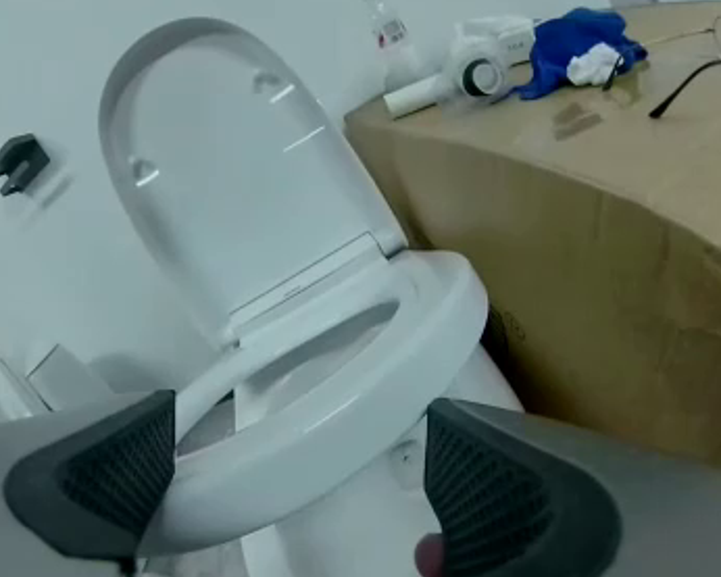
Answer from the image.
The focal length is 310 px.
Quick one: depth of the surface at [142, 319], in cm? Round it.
About 86 centimetres from the camera.
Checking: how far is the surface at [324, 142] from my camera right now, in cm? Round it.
It's roughly 47 centimetres from the lens.
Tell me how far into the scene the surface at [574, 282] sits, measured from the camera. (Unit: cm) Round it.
19 centimetres from the camera.
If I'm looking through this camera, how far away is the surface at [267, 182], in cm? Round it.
Roughly 48 centimetres from the viewpoint.
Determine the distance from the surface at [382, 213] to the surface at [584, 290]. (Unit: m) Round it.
Estimated: 0.36 metres.
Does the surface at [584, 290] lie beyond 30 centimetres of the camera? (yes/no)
no
